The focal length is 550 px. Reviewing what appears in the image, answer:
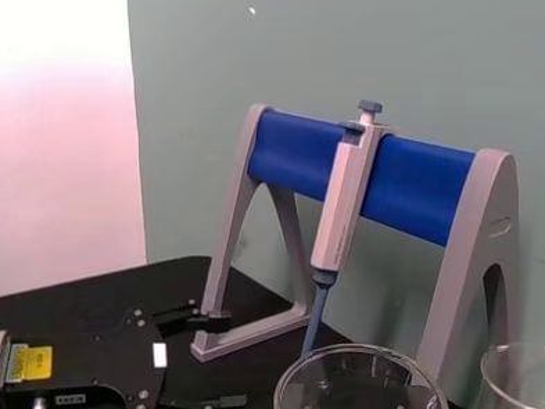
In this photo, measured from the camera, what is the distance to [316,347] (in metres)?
0.63

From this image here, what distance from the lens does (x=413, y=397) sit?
15.9 centimetres

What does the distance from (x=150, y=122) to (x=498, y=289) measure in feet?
2.58

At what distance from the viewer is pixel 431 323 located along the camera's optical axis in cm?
37.0

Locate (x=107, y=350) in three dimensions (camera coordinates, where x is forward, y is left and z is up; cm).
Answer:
(37.5, 11.0, -9.8)

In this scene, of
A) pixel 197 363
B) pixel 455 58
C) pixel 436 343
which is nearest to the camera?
pixel 436 343

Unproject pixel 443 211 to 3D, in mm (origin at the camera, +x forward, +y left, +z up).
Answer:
(381, -122, -5)

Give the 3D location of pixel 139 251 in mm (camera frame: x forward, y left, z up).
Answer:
(1168, 274, -100)

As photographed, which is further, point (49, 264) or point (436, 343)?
point (49, 264)

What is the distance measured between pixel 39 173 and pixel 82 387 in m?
0.76

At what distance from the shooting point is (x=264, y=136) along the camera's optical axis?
55.5 centimetres

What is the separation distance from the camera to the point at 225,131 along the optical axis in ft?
2.70

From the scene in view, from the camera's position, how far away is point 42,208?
104.8 centimetres

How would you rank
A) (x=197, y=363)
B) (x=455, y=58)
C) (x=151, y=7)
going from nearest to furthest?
1. (x=455, y=58)
2. (x=197, y=363)
3. (x=151, y=7)

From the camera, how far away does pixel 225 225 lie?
58.4 centimetres

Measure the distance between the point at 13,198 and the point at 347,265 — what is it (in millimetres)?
672

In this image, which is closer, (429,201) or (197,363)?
(429,201)

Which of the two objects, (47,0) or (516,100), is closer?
(516,100)

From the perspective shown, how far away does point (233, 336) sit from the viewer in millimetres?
625

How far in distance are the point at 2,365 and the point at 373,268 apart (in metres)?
0.38

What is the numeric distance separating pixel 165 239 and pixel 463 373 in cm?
68.9

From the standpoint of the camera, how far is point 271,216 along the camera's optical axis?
2.496 ft

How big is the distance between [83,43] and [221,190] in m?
0.39
